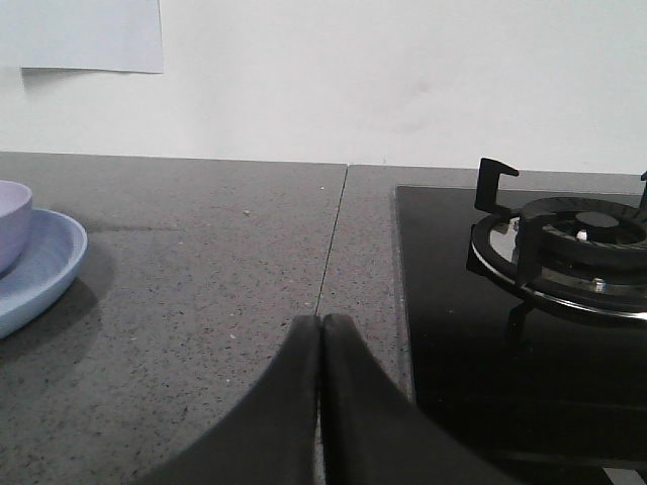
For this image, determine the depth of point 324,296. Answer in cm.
33.7
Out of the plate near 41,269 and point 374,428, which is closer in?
point 374,428
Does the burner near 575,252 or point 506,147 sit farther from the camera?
point 506,147
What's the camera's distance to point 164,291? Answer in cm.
34.3
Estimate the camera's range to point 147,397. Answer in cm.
24.8
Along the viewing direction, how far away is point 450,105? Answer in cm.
61.9
